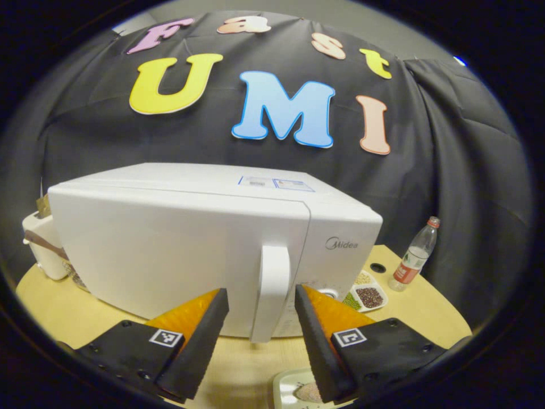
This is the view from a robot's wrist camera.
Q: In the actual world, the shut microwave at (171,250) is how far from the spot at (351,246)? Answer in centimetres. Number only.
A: 16.0
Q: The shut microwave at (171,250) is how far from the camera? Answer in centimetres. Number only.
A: 13.6
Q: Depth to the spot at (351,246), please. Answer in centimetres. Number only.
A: 14.7
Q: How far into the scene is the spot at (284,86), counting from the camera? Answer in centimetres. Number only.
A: 52.8
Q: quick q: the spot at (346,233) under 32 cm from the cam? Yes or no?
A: Yes
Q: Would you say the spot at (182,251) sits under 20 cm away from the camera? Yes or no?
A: Yes
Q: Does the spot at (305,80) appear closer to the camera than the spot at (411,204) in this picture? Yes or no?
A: Yes
